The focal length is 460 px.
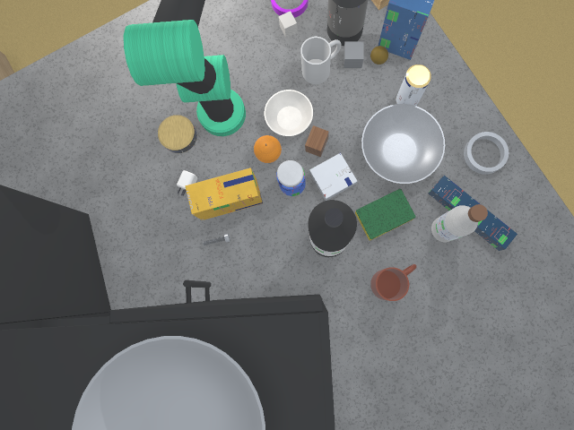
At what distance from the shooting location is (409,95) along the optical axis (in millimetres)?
1014

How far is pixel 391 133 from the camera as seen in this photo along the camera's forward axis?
108.6 centimetres

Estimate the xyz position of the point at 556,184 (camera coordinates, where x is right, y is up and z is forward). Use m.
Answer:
(1.076, 0.123, 1.803)

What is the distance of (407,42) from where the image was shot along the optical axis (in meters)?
1.052

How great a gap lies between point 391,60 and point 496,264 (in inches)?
21.40

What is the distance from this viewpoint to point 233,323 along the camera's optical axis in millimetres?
505

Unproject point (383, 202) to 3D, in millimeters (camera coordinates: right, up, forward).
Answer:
(217, 27, 1034)

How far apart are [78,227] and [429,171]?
2.561 ft

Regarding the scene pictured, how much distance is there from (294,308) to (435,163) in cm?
65.8

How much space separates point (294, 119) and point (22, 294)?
660 millimetres

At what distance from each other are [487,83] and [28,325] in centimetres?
182.7

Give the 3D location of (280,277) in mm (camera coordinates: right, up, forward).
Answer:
(-15, -141, 1053)

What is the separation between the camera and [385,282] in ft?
3.386

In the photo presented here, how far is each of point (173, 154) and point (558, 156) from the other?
153.6cm

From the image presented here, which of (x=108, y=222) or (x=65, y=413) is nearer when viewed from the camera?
(x=65, y=413)

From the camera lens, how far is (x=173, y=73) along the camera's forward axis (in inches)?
26.22

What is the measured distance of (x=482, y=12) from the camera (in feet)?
6.363

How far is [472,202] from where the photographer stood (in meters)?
1.014

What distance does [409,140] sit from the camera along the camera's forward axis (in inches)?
42.56
